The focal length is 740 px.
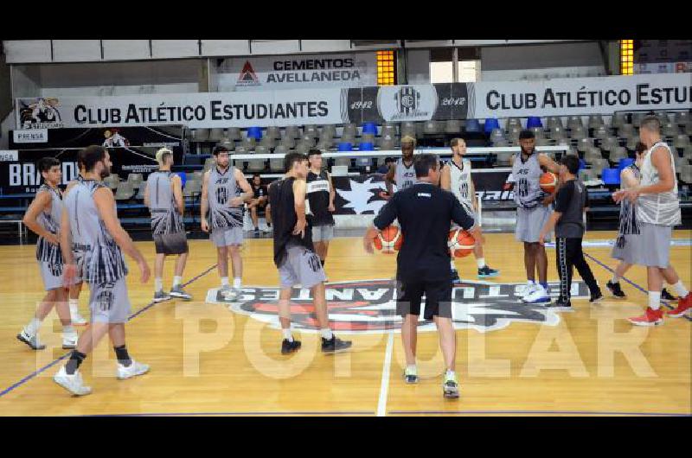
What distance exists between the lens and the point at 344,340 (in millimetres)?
6988

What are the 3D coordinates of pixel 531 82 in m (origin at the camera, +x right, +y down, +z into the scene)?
(5.41, -4.28, 21.64)

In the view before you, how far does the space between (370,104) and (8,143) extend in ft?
36.3

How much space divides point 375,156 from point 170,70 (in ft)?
29.4

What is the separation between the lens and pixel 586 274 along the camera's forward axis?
8.41 meters

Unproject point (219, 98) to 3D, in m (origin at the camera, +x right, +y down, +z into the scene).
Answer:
(-3.84, -3.94, 22.45)

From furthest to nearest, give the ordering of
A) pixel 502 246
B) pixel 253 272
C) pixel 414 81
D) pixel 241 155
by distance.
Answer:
1. pixel 414 81
2. pixel 241 155
3. pixel 502 246
4. pixel 253 272

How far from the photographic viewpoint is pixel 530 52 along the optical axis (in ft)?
78.9

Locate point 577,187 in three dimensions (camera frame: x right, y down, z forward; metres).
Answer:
(2.56, -0.46, 8.21)

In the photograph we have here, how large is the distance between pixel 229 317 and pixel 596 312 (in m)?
4.01

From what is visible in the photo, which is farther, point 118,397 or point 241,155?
point 241,155

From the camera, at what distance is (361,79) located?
24.2 m

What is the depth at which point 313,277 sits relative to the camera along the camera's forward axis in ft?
21.5

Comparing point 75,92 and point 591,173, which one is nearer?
point 591,173

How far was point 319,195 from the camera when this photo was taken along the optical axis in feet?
29.7

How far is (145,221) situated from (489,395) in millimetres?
15848

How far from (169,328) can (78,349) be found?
222cm

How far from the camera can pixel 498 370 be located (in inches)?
234

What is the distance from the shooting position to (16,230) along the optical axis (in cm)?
2141

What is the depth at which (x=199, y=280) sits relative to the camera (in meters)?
11.1

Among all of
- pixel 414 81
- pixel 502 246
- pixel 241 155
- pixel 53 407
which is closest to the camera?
pixel 53 407

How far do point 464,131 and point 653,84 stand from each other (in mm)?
5452
